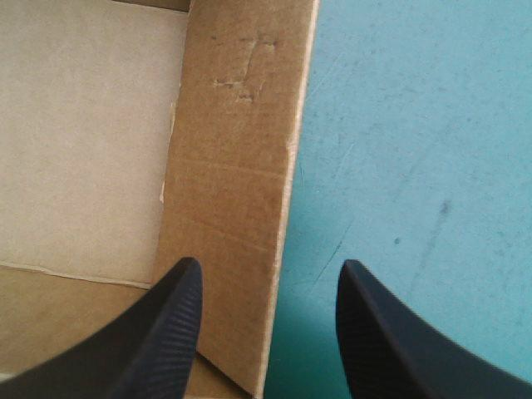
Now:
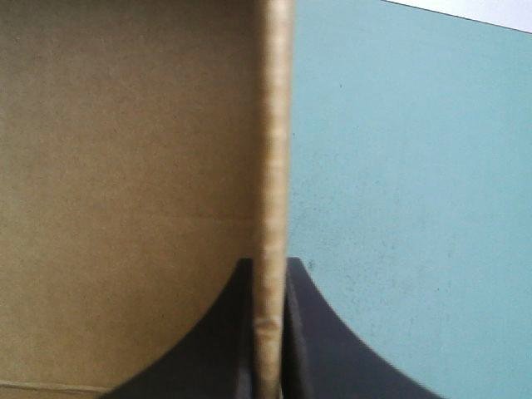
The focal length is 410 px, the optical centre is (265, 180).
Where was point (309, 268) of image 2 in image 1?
[442, 214]
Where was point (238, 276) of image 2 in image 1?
on the gripper
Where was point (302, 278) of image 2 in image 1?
on the gripper
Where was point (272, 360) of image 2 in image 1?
moved
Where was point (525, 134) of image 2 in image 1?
out of view
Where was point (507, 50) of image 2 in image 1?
out of view
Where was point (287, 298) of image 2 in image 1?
on the gripper
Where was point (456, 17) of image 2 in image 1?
out of view
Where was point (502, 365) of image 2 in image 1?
out of view
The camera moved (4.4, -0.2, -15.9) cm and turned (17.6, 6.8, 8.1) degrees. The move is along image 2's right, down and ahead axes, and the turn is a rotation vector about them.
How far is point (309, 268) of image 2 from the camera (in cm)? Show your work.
Same point in image 1: (442, 214)
Lens distortion: small
Corrected for the turn = (442, 214) rotated by (-17.6, -6.8, -8.1) degrees = (408, 320)
Shift in x = 408 - 309 = 99 px
Pixels from centre = 408 - 265 = 143 px
Depth = (focal length * move right - pixels from centre * move ahead) / shift = (410 * 4.4 - 143 * (-15.9)) / 99 = (1804 - (-2273.7)) / 99 = 4077.7 / 99 = 41.2 cm
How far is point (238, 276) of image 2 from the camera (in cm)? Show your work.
Same point in image 1: it moves with the camera, so can't triangulate
Depth ≈ 10.5 cm
